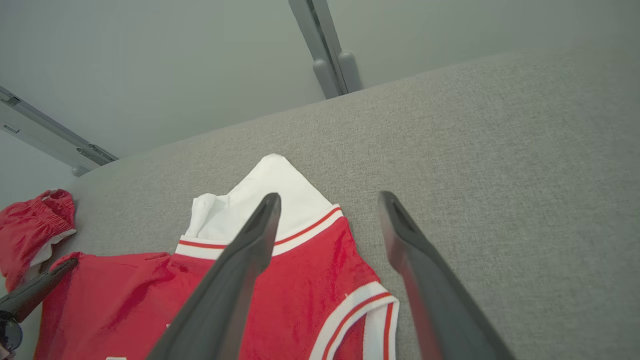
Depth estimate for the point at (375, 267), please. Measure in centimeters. 19.3
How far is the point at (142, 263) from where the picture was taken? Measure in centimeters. 27.4
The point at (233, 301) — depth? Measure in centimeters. 6.5
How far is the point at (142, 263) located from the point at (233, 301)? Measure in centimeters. 28.1
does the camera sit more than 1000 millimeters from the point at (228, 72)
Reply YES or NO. NO.
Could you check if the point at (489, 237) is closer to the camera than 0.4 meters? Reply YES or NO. YES.
